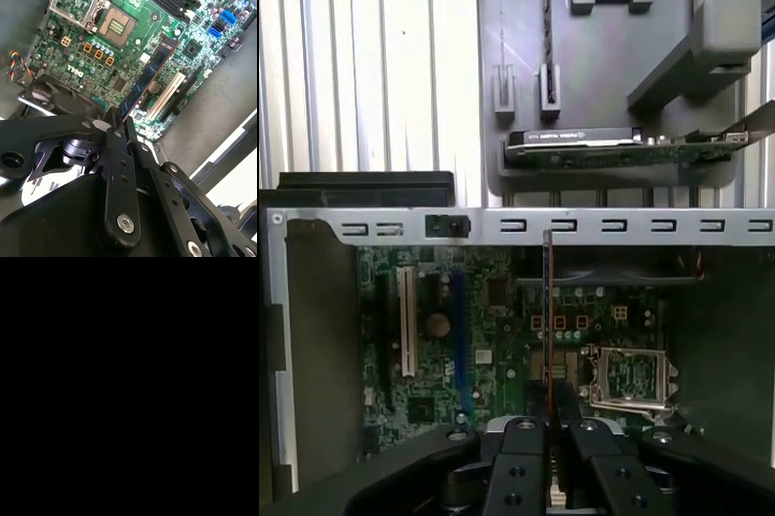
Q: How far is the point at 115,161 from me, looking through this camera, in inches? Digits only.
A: 3.6
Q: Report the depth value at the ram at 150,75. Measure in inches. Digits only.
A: 5.8
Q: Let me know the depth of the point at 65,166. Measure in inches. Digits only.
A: 4.0
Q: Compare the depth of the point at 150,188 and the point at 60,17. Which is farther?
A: point at 60,17
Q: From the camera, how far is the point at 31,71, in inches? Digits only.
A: 11.1
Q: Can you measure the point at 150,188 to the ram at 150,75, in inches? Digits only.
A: 3.3
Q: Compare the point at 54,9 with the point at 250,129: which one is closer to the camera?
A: point at 250,129
